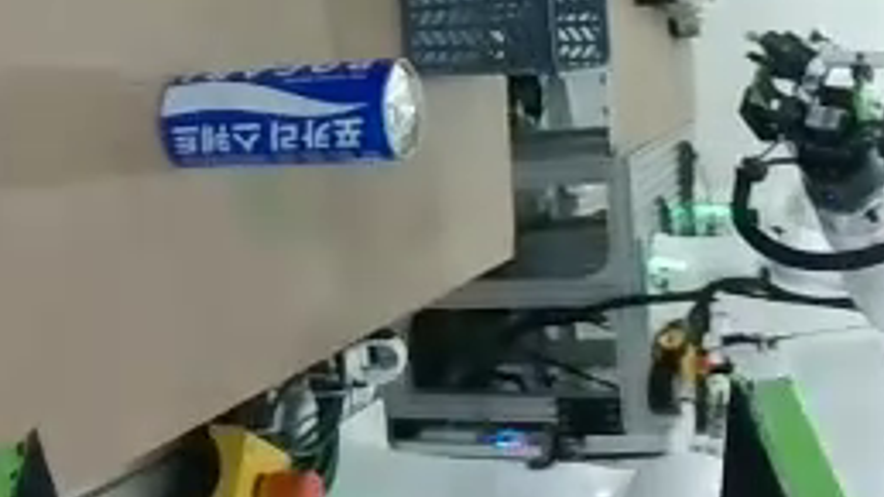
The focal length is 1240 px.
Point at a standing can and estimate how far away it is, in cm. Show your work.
Position in the image: (289, 118)
Endpoints: (289, 66), (292, 165)
Apparent size = sqrt((292 - 289)**2 + (165 - 66)**2) = 99 px
True size ~ 5.1 cm
Depth = focal length * true size / apparent size = 1240 * 5.1 / 99 = 63.9 cm
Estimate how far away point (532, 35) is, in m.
0.961
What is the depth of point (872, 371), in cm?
263.2
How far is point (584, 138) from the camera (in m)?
2.783
